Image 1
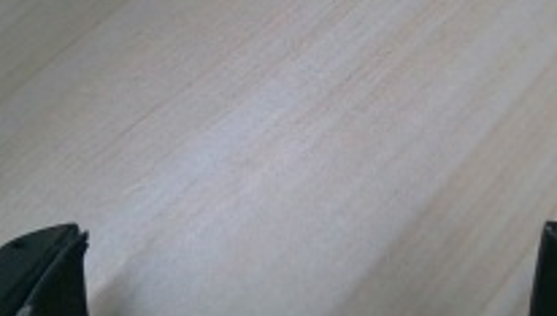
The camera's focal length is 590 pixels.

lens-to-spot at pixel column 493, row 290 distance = 12cm
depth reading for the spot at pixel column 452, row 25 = 14cm
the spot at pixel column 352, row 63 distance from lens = 14cm
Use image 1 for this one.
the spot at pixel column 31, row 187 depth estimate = 12cm
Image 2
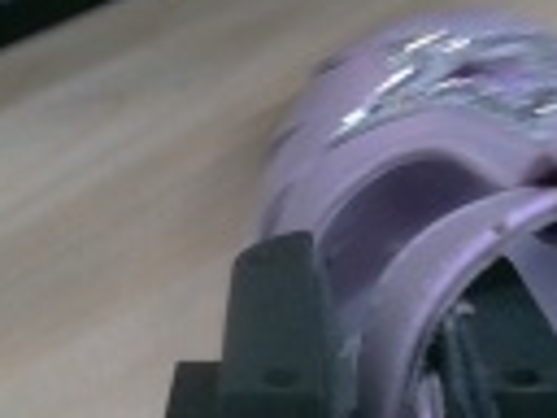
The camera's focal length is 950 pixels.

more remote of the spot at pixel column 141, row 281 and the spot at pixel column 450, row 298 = the spot at pixel column 141, row 281
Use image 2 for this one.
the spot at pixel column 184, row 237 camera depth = 18cm
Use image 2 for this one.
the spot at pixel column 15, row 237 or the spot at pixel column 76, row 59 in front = the spot at pixel column 15, row 237
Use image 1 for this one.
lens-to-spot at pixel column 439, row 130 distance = 13cm
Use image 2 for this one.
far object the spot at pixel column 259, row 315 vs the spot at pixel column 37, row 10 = the spot at pixel column 37, row 10
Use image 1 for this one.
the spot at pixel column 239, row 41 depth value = 14cm
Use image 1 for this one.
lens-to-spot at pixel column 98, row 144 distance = 12cm
